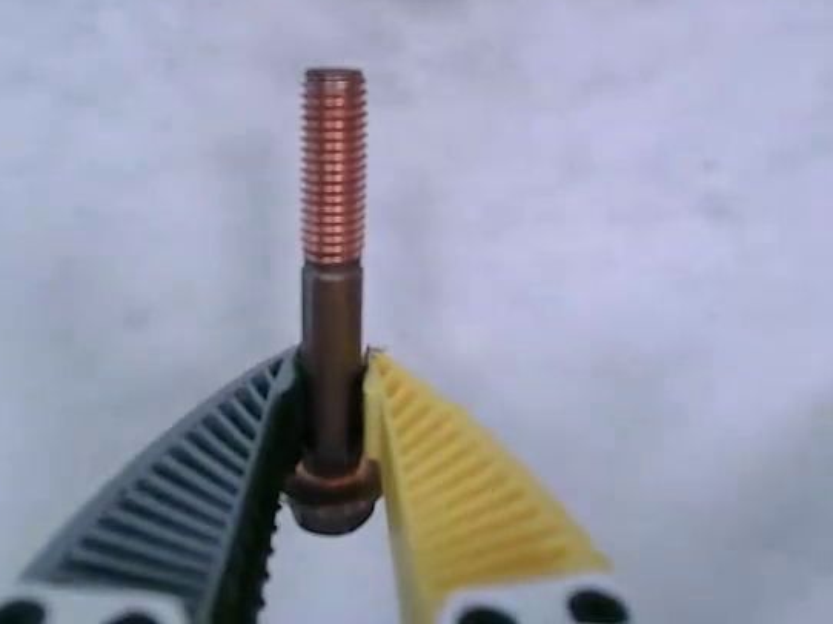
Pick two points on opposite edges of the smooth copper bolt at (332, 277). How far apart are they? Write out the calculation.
Physical size ≈ 8.3 cm
Edge pixels: (332, 69), (332, 534)
Size in pixels = 534 - 69 = 465 px
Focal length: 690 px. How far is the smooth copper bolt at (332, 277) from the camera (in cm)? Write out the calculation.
Depth = focal length * physical size / size in pixels = 690 * 8.3 / 465 = 12.3 cm
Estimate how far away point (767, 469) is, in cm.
18.2
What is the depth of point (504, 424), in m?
0.184
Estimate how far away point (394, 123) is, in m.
0.155
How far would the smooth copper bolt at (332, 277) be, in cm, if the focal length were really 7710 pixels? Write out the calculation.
Depth = focal length * physical size / size in pixels = 7710 * 8.3 / 465 = 137.6 cm
